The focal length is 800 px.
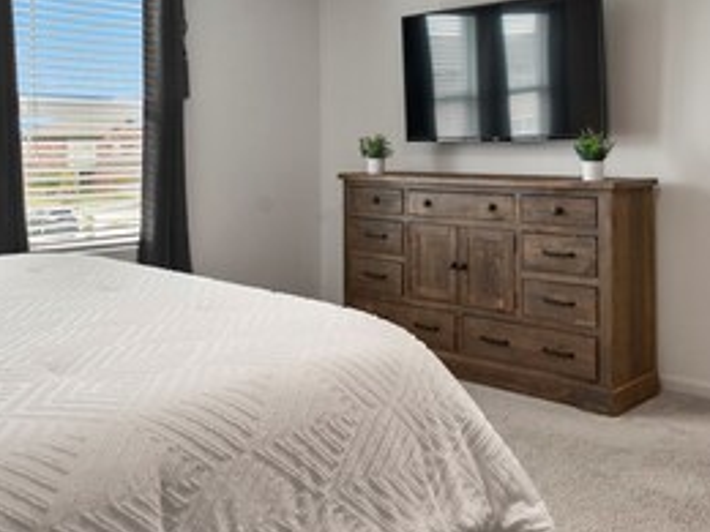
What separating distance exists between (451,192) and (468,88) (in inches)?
24.9

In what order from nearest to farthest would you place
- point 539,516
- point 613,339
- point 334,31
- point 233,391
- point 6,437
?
point 6,437
point 233,391
point 539,516
point 613,339
point 334,31

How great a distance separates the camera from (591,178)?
3.60 metres

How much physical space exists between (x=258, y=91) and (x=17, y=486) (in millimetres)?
3960

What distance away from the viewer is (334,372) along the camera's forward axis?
1481 mm

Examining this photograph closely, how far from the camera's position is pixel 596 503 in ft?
8.75

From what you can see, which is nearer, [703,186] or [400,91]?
[703,186]

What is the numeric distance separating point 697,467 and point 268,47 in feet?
10.8

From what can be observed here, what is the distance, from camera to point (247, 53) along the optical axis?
4693mm

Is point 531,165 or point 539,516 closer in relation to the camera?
point 539,516

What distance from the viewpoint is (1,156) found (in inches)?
142

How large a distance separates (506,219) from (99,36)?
90.3 inches

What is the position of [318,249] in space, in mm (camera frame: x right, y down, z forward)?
(-234, -127, 5243)

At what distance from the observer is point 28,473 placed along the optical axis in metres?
1.08

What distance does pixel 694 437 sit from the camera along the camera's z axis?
3.23 metres

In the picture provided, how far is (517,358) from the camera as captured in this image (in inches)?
150

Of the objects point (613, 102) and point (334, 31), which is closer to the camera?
point (613, 102)

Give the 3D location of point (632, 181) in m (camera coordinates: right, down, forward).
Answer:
(1.25, -0.39, 3.54)

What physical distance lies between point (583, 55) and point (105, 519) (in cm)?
327

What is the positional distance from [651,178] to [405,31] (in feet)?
5.28

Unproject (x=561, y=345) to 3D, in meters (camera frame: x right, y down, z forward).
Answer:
(0.94, 0.34, 3.65)

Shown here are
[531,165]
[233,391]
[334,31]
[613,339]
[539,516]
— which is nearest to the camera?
[233,391]

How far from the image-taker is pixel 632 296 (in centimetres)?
361
